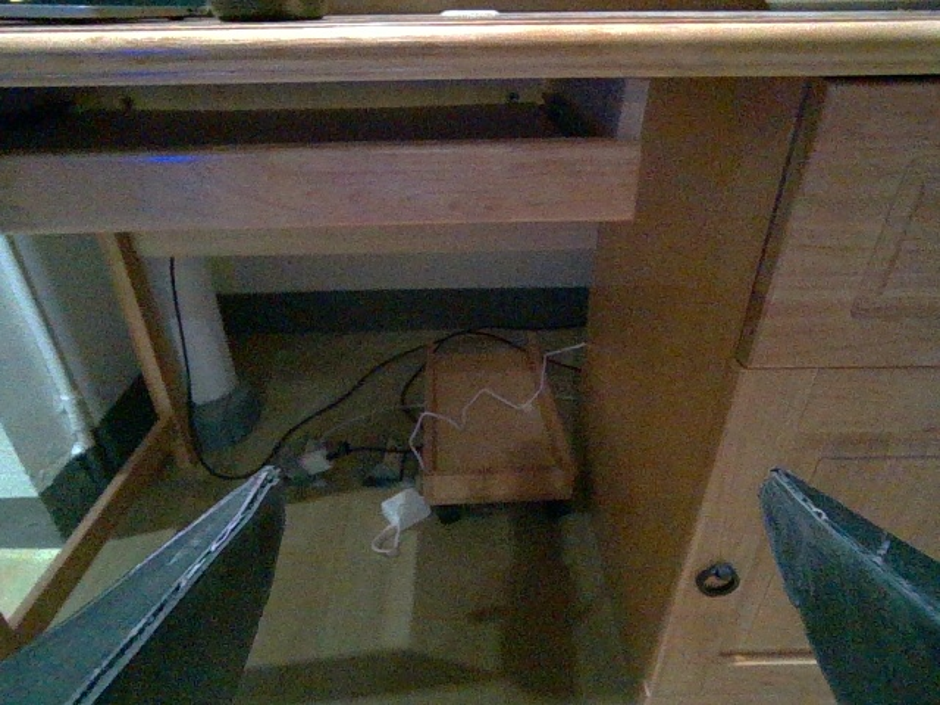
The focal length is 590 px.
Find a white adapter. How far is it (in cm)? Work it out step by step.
Location: (398, 510)
Endpoints: (372, 547), (418, 494)
Apparent size = √((418 − 372)² + (547 − 494)²) = 70 px
Real size ≈ 11.5 cm
Depth = focal length × real size ÷ apparent size = 590 × 11.5 ÷ 70 = 96.9 cm
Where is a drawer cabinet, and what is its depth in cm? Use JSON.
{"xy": [839, 441], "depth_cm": 47.2}
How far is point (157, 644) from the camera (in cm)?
6.7
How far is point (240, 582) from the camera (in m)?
0.08
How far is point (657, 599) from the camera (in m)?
0.63
